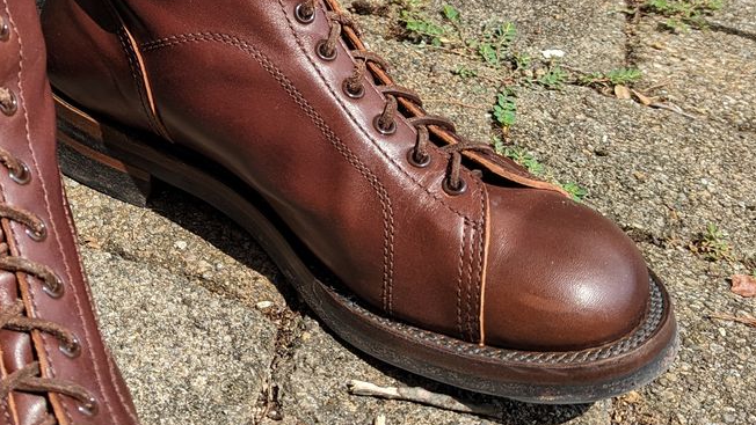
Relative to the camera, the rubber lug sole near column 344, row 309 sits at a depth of 61.9 cm.
